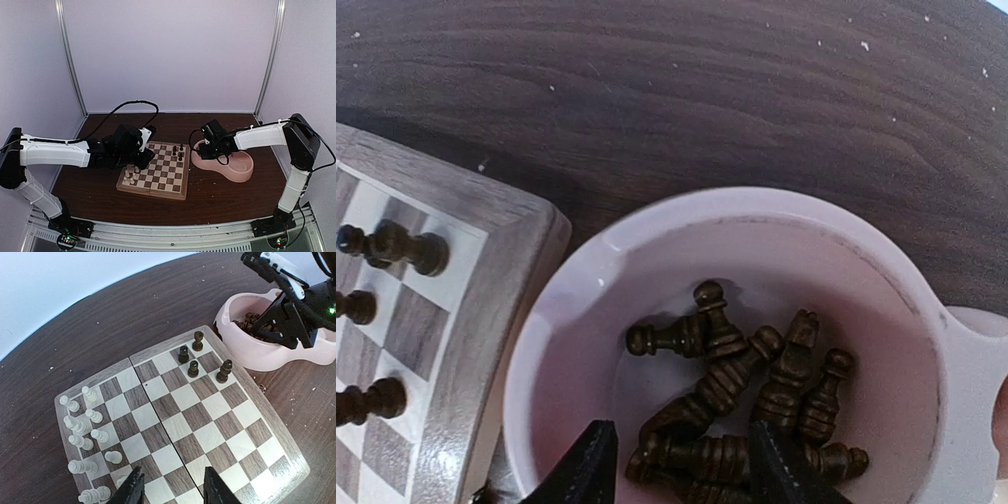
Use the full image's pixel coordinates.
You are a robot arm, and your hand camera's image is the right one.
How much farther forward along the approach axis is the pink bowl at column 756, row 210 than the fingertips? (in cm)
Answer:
2.8 centimeters.
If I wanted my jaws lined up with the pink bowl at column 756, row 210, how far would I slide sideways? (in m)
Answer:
0.020 meters to the right.
